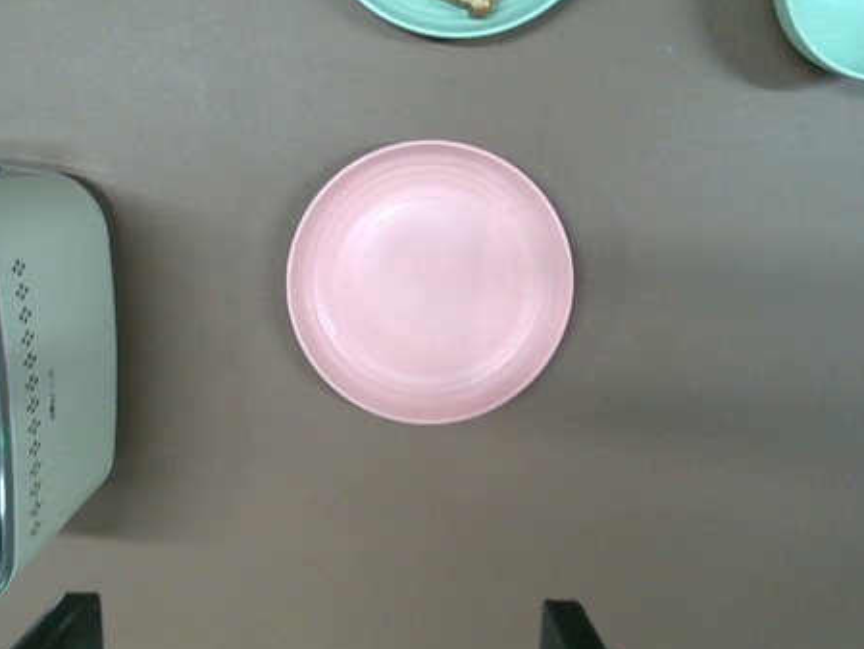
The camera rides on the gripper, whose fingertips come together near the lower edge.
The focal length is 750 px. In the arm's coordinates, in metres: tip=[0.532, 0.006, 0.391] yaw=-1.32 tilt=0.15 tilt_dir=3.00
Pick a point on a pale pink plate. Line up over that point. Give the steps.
Pale pink plate: pixel (430, 280)
Going straight down, the gripper lands at: (386, 322)
Offset right in the picture ≈ 0.031 m
Offset up in the picture ≈ 0.031 m
Picture right, in the arm's axes = (cos(yaw), sin(yaw)) = (cos(-1.32), sin(-1.32)) = (0.248, -0.969)
Picture up, in the arm's axes = (-sin(yaw), cos(yaw)) = (0.969, 0.248)
Move = offset right × picture right + offset up × picture up = 0.031 × (0.248, -0.969) + 0.031 × (0.969, 0.248) = (0.038, -0.022) m
Target = tip + move = (0.532, 0.006) + (0.038, -0.022) = (0.570, -0.016) m
Distance to move = √(0.038² + (-0.022)²) = 0.044 m
Lined up before the move (within 0.02 m)? 0.044 ≥ 0.02, so no
